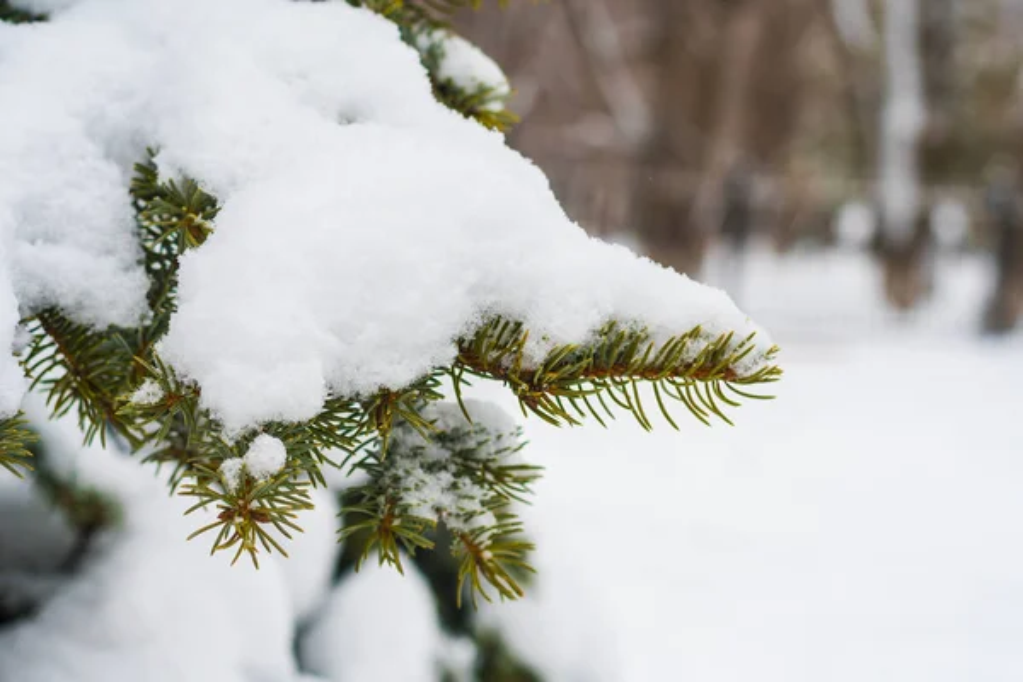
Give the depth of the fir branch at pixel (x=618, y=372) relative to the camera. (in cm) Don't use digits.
forty-six centimetres

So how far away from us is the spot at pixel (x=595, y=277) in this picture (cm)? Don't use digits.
forty-six centimetres

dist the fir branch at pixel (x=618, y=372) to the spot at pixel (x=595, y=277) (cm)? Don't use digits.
four centimetres

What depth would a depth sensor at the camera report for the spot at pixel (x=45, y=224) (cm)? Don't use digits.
forty-nine centimetres

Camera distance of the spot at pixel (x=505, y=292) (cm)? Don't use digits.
forty-six centimetres

